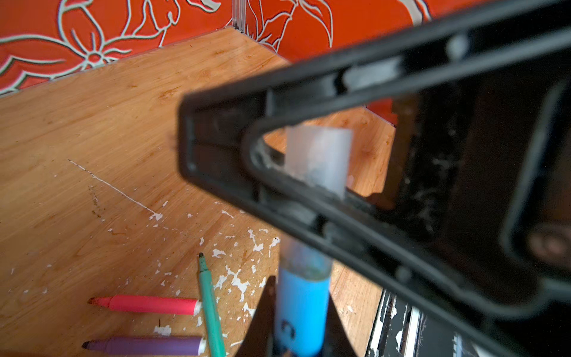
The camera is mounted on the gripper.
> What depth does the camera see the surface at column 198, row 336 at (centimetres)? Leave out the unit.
24.1
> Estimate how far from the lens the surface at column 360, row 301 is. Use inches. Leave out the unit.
12.0
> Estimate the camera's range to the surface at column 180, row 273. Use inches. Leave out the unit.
10.7
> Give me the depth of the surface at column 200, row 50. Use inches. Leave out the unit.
22.4
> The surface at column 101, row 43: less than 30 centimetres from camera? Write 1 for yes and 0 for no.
0
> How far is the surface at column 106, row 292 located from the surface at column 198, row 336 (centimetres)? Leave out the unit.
12.3
